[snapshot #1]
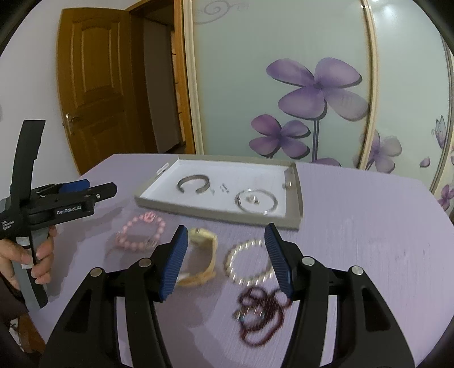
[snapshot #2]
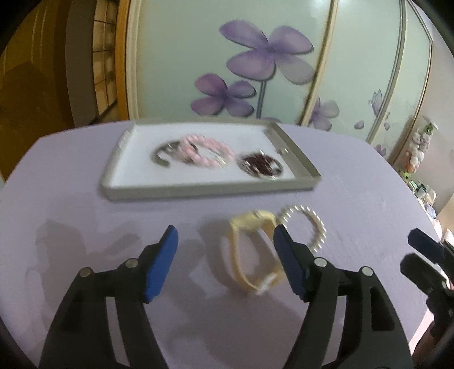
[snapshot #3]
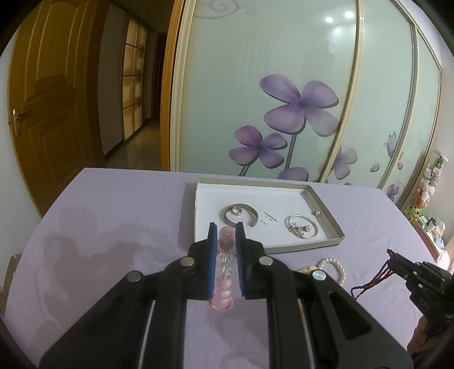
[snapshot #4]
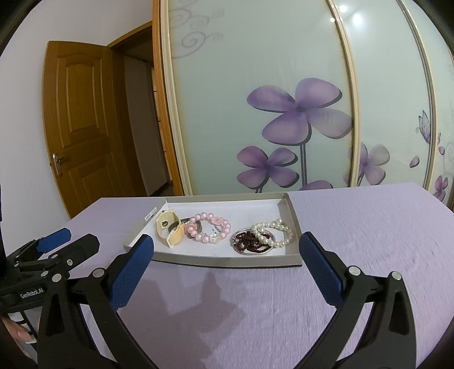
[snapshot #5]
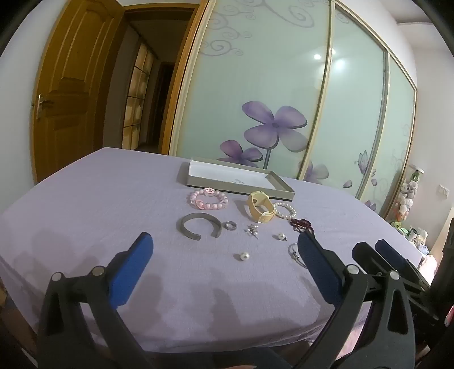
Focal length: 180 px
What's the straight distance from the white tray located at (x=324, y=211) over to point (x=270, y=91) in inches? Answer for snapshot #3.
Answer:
About 20.9 inches, straight-line.
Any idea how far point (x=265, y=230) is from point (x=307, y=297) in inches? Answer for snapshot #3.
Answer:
roughly 10.3 inches
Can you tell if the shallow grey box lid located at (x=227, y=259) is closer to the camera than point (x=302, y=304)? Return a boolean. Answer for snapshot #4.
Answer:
false
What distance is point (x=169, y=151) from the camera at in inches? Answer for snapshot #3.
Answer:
I'd estimate 28.8 inches.
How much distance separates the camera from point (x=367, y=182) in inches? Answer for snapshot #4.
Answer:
It's roughly 28.2 inches from the lens.
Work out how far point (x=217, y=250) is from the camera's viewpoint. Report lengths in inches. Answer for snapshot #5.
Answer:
Roughly 9.3 inches from the viewpoint.
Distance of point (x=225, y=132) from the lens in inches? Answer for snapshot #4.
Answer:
Roughly 28.3 inches.
